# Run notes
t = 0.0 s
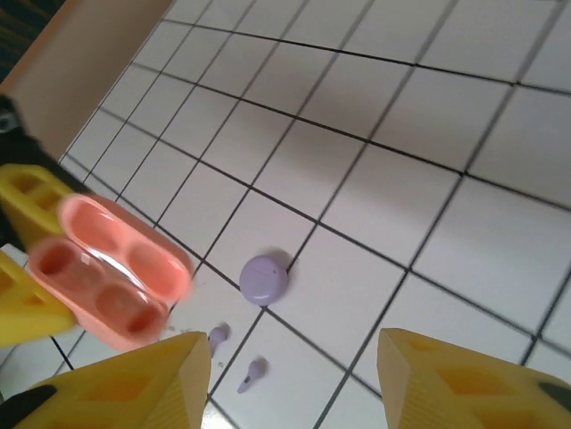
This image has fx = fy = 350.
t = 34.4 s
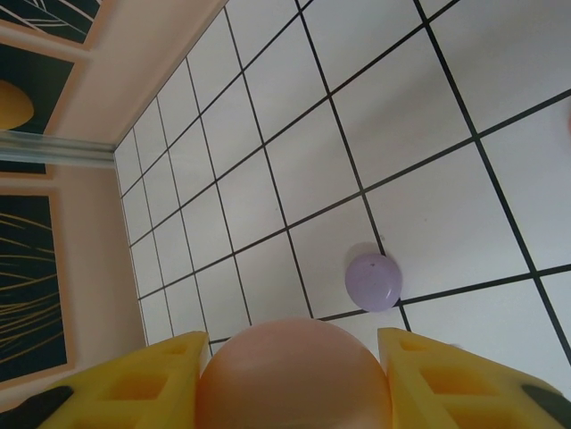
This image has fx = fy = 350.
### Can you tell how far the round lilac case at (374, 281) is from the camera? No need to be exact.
11 in, roughly.

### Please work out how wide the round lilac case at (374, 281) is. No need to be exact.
My estimate is 2 in.

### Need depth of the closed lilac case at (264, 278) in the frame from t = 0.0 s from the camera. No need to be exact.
Approximately 13 in.

